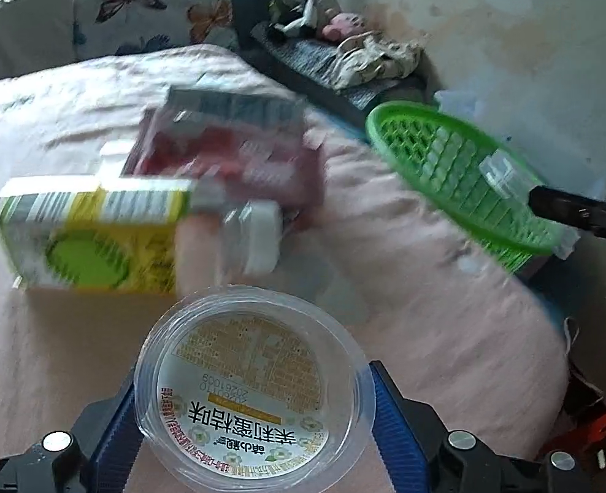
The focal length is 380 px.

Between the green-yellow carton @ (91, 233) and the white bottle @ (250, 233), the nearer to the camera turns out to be the green-yellow carton.
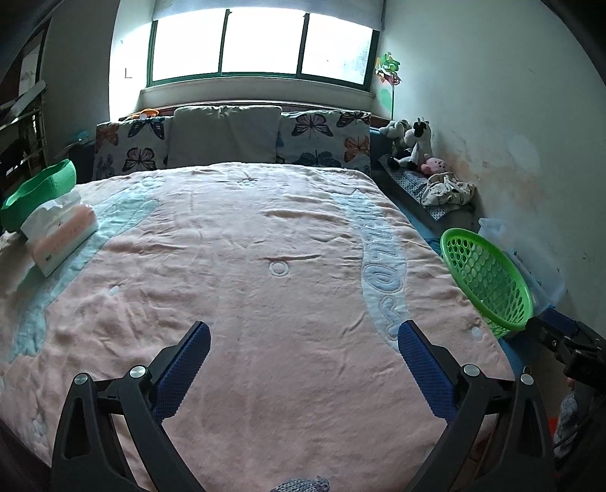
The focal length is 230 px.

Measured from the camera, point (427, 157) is 113.5 cm away.
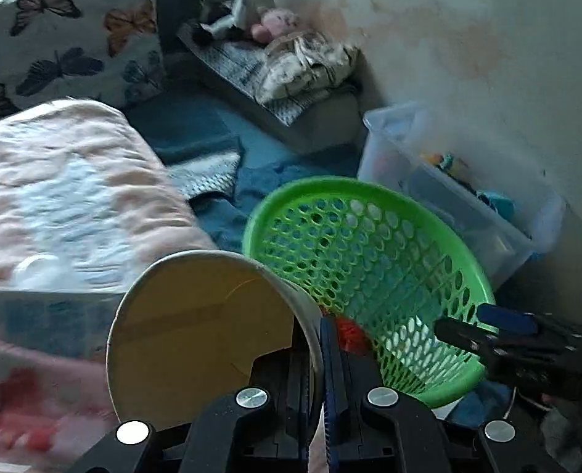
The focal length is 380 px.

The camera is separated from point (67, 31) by 81.2 cm.
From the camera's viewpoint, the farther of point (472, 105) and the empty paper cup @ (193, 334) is point (472, 105).
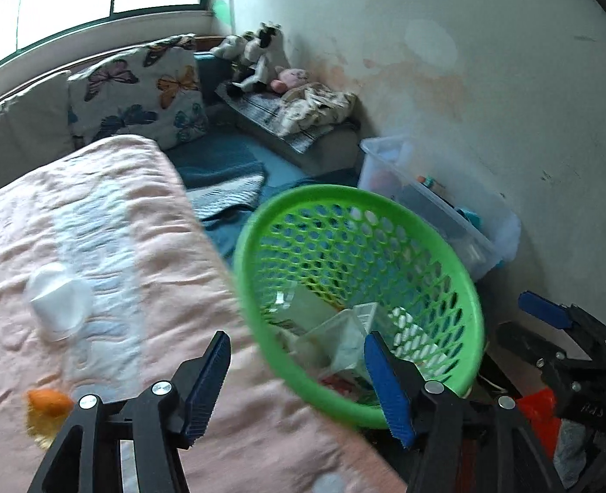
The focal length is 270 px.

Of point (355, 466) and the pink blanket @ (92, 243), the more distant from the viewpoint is the pink blanket @ (92, 243).
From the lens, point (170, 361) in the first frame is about 9.9 cm away.
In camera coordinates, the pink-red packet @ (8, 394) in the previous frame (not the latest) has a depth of 15.4 cm.
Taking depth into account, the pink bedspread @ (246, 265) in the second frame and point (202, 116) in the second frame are 107.8 cm apart.
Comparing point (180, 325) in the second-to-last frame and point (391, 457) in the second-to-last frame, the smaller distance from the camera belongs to point (391, 457) in the second-to-last frame.
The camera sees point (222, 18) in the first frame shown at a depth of 111.8 cm.
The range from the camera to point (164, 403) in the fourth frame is 6.0 cm.
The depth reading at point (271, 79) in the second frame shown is 147.2 cm.
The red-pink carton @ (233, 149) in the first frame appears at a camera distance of 23.3 cm.
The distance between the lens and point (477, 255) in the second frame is 45.1 cm.
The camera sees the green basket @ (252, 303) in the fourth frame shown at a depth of 18.8 cm.
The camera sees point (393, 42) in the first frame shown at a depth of 111.0 cm.
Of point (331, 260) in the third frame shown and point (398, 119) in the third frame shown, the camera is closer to point (331, 260) in the third frame shown.
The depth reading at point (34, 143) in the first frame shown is 28.8 cm.
